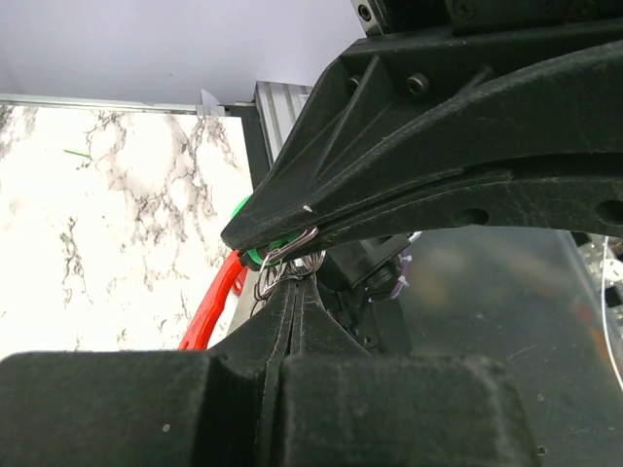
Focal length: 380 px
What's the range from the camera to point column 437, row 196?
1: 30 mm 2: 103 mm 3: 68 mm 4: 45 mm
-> 2
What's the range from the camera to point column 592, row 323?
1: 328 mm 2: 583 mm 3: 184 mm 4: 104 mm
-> 2
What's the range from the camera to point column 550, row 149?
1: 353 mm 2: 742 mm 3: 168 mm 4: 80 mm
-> 4
